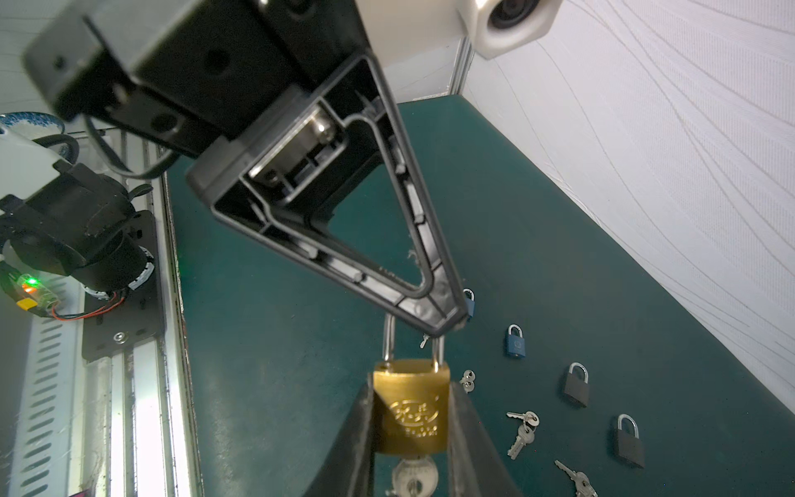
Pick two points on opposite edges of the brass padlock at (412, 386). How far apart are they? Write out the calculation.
Real span ≈ 2.4 cm
Endpoints: (373, 385), (448, 388)
Apparent span = √((448 - 373)² + (388 - 385)²) = 75 px
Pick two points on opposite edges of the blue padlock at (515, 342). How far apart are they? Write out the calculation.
Real span ≈ 4.8 cm
Endpoints: (515, 324), (515, 357)
Apparent span = 357 - 324 = 33 px
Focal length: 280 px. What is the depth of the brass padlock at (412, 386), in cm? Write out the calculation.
Distance = focal length × real span / apparent span = 280 × 2.4 / 75 = 9.0 cm
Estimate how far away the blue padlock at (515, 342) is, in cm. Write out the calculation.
Distance = focal length × real span / apparent span = 280 × 4.8 / 33 = 40.7 cm
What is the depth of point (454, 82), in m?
0.817
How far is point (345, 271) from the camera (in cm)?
8.8
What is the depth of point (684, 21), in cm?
40.8
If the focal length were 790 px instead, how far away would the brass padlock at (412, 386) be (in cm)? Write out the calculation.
Distance = focal length × real span / apparent span = 790 × 2.4 / 75 = 25.3 cm
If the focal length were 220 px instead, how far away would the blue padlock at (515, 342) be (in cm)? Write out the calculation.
Distance = focal length × real span / apparent span = 220 × 4.8 / 33 = 32.0 cm
